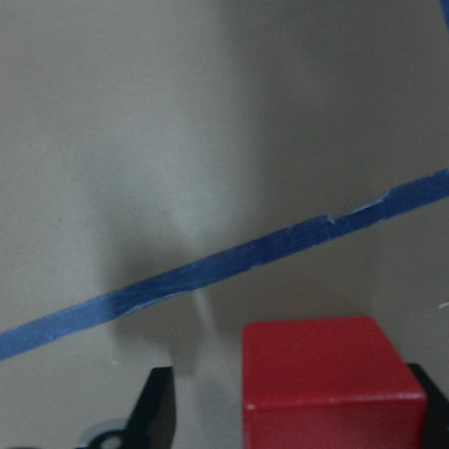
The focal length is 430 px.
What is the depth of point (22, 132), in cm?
14.6
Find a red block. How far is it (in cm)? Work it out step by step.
Location: (328, 383)
Endpoints: (243, 383), (418, 383)
Apparent span = 418 - 243 = 175 px
Actual span ≈ 4.8 cm
Distance from the camera = focal length · actual span / apparent span = 430 · 4.8 / 175 = 11.8 cm
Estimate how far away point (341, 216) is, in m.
0.155
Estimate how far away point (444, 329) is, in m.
0.166
